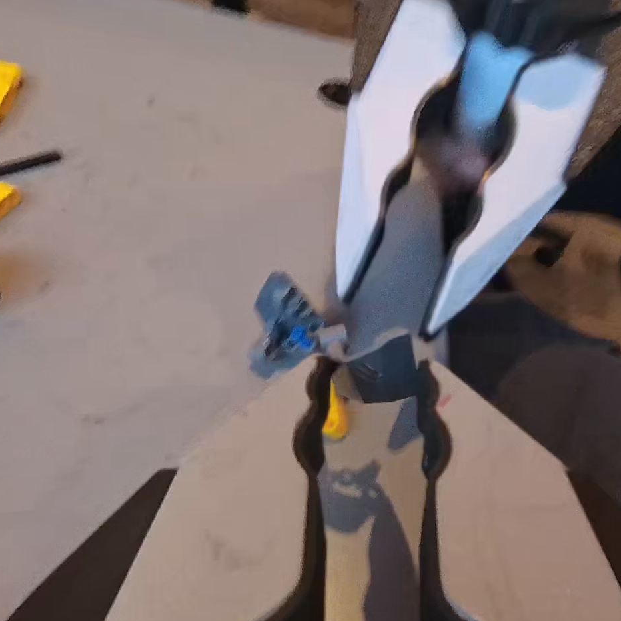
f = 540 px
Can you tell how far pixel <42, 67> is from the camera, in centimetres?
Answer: approximately 36.1 centimetres
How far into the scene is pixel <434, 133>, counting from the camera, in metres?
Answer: approximately 0.237 metres
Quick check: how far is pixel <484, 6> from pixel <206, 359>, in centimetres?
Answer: approximately 16.0 centimetres
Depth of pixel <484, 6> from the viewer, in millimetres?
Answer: approximately 197 millimetres
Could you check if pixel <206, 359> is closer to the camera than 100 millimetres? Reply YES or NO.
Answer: NO
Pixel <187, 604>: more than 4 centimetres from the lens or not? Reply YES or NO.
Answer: YES
